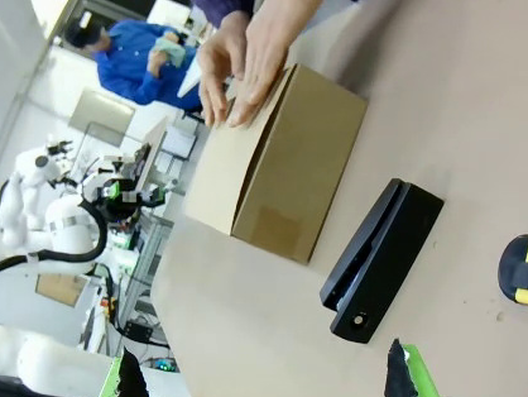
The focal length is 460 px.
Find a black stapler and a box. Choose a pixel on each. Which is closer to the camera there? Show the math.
Black stapler: at (370, 272), depth ≈ 31.9 cm
Box: at (265, 180), depth ≈ 44.3 cm
Depths: 31.9 < 44.3
Answer: black stapler
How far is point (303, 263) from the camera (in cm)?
46.2
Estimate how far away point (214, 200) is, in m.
0.52
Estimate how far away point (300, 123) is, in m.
0.45
